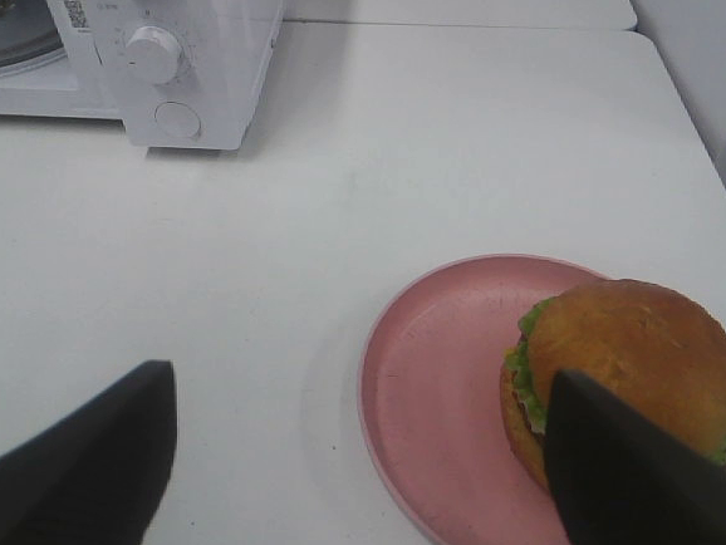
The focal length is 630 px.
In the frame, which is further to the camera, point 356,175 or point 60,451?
point 356,175

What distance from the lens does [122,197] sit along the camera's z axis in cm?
51.0

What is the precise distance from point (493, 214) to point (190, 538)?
1.009ft

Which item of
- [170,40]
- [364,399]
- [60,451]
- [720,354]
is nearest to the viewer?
[60,451]

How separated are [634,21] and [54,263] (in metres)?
0.623

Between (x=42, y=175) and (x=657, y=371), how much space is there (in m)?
0.485

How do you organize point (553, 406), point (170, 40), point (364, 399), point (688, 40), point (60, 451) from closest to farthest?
1. point (60, 451)
2. point (553, 406)
3. point (364, 399)
4. point (170, 40)
5. point (688, 40)

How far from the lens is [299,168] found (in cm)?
53.0

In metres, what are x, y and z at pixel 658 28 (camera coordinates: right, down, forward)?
(0.313, -0.259, 0.658)

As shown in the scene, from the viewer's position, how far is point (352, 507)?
34.8 centimetres

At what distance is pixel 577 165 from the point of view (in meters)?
0.528

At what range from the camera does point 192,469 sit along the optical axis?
36.4 cm

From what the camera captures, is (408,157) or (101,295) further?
(408,157)

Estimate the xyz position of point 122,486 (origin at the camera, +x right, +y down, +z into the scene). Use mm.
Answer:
(-35, 31, 94)

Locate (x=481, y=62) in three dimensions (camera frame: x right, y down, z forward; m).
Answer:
(0.121, -0.214, 0.632)

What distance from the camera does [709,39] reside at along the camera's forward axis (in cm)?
56.1

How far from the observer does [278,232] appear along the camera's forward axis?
482 mm

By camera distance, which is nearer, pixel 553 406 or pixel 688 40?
pixel 553 406

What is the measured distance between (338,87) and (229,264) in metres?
0.237

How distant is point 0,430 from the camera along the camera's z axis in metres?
0.383

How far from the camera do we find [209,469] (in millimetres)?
363

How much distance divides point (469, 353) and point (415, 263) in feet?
0.288

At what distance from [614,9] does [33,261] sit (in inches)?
25.11
